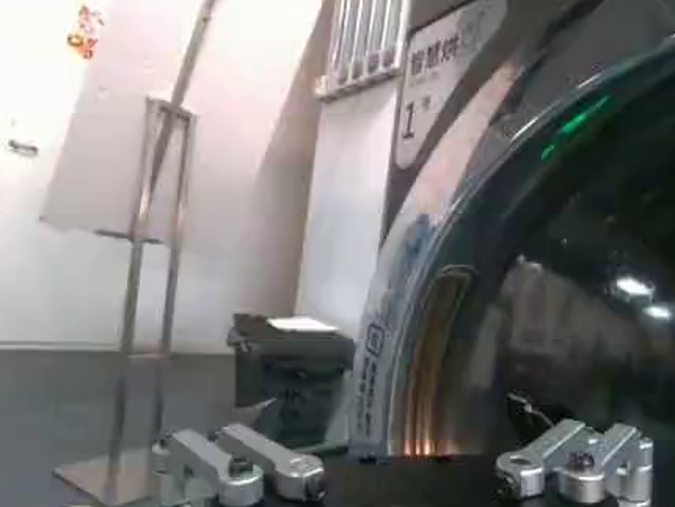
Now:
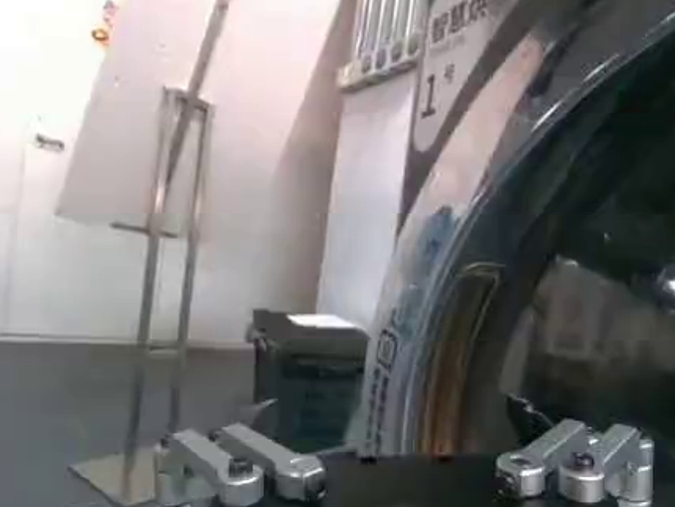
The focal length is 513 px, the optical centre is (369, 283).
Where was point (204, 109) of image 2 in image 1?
[187, 118]
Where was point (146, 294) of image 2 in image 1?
[130, 299]
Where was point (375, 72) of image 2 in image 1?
[352, 83]
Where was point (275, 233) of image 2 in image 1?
[252, 238]
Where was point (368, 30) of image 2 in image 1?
[344, 43]
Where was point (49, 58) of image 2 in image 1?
[22, 63]
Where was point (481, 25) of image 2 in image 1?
[453, 64]
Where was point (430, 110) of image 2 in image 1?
[410, 134]
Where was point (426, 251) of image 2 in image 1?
[405, 257]
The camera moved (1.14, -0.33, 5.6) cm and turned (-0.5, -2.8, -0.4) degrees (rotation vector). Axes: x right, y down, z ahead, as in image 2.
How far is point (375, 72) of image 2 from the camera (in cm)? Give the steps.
Same point in image 1: (352, 83)
Lens distortion: small
With the camera's turn undone = (352, 83) rotated by (0.5, 2.8, 0.4) degrees = (378, 78)
Disparity in y = 78 - 72 = 6 px, too small to triangulate
Depth ≈ 185.8 cm
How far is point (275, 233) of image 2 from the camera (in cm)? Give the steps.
Same point in image 1: (252, 238)
Lens distortion: small
With the camera's turn undone = (252, 238) rotated by (0.5, 2.8, 0.4) degrees = (278, 233)
Disparity in x = 278 - 275 = 3 px, too small to triangulate
Depth ≈ 335.2 cm
